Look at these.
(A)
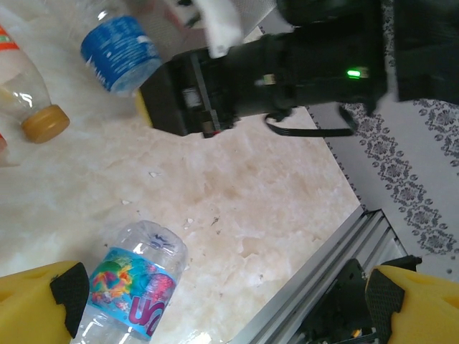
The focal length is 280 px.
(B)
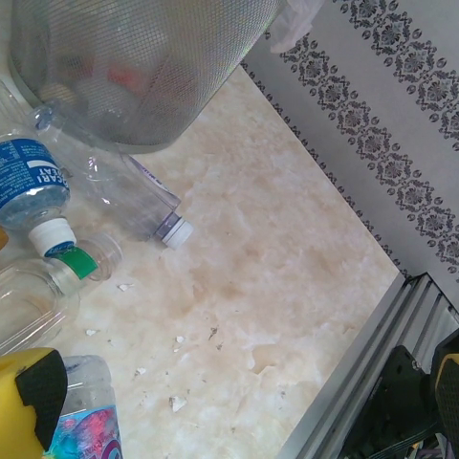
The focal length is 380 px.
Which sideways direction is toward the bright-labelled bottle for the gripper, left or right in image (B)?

left

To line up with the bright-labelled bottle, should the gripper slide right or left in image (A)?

left

